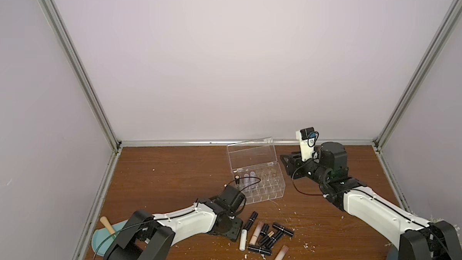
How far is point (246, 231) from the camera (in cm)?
94.9
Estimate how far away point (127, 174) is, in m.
1.149
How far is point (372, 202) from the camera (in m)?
0.589
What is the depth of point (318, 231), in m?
0.966
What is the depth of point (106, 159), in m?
1.239
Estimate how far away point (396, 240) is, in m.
0.515
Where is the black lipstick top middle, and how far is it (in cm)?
(254, 215), 98.7 cm
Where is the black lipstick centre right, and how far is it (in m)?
(269, 245), 0.917 m
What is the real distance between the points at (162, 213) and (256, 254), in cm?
45.2
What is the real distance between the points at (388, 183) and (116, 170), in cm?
111.9
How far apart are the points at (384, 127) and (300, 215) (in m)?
0.566
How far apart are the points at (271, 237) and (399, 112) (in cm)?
71.9
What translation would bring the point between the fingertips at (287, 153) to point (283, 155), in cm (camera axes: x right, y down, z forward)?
-1.6, 0.5, -3.2
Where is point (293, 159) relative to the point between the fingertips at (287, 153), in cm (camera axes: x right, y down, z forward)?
-0.1, 2.1, -10.3
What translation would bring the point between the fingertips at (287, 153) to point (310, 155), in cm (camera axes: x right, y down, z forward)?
4.8, 0.9, -9.7
